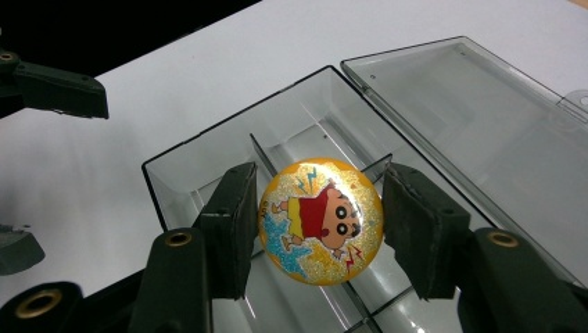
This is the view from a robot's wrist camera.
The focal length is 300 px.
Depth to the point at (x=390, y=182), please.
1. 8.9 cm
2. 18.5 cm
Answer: 1
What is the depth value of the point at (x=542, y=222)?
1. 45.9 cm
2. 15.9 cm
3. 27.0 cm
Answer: 2
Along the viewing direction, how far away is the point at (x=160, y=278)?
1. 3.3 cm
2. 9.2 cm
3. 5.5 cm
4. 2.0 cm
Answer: 3
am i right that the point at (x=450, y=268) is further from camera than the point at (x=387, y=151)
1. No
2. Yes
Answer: 1
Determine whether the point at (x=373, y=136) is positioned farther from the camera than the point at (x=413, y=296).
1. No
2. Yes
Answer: 2
